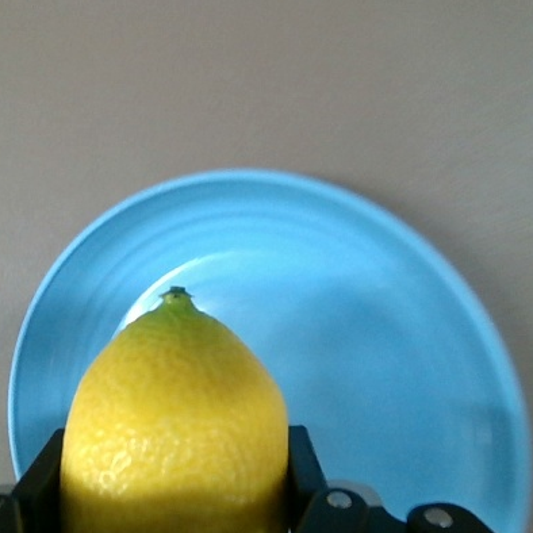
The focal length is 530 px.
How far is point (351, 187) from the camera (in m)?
0.201
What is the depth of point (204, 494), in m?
0.110
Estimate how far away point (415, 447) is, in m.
0.177
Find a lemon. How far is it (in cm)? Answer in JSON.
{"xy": [175, 470], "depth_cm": 11.0}
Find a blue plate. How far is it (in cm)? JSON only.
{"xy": [384, 355], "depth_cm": 18.2}
